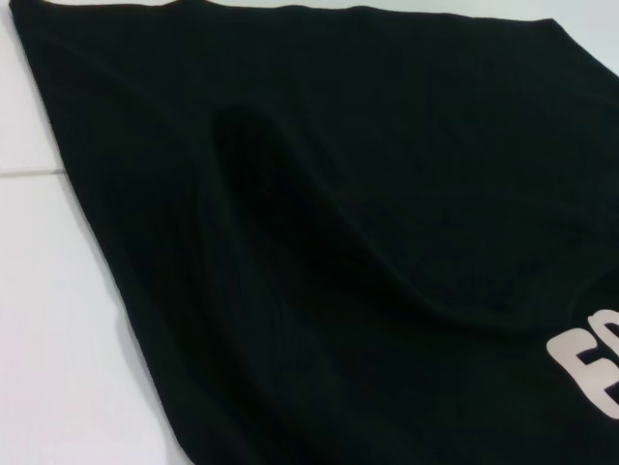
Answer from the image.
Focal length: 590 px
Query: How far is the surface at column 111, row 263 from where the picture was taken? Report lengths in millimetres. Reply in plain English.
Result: 260mm or so.
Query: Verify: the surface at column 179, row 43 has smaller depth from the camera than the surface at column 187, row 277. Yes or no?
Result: No
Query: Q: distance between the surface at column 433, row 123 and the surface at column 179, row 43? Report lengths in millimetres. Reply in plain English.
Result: I'd say 183mm.
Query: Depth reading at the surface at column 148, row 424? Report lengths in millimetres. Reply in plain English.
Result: It's roughly 218mm from the lens.
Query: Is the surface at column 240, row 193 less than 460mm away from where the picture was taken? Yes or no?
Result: Yes
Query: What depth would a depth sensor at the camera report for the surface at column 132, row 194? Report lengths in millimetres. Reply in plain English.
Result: 291mm or so.
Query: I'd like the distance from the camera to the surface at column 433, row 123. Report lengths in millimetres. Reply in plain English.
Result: The camera is 418mm from the surface at column 433, row 123.
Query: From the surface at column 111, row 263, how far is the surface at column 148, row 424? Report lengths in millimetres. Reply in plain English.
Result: 76mm or so.
